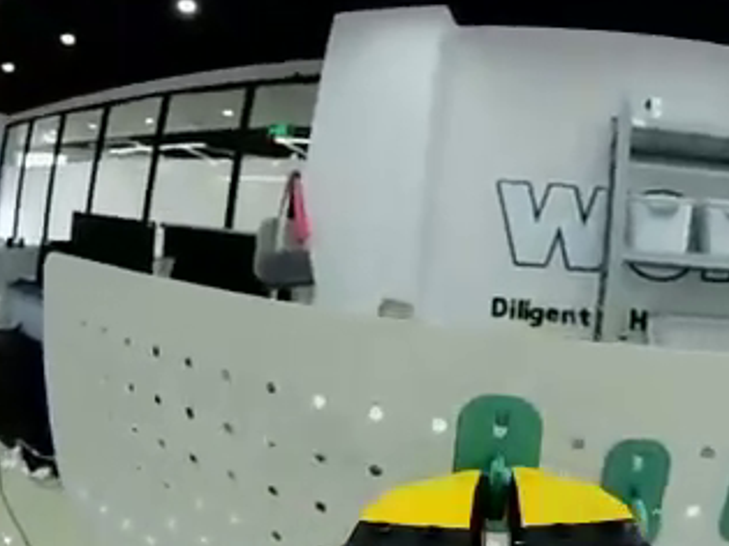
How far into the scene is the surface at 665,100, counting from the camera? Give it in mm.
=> Somewhere near 2138mm.
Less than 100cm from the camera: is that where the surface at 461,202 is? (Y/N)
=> N.
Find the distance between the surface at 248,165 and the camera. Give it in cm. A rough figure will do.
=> It's about 374cm away.
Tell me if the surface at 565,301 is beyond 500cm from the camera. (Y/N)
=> N.
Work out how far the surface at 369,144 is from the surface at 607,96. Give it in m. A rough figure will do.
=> It comes to 1.33m.
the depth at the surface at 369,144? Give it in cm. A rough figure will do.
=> Depth: 255cm.
